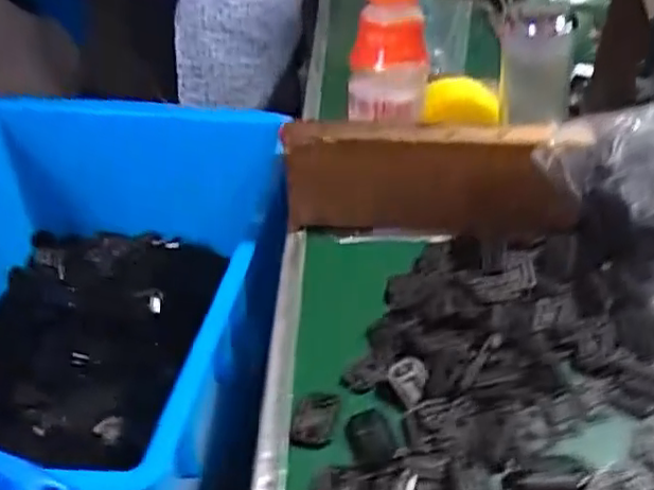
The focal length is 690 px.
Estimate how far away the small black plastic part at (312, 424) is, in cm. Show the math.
Edge pixels: (315, 392), (315, 449)
Real span ~ 3.7 cm
Apparent span = 449 - 392 = 57 px
Depth = focal length * real span / apparent span = 690 * 3.7 / 57 = 44.8 cm
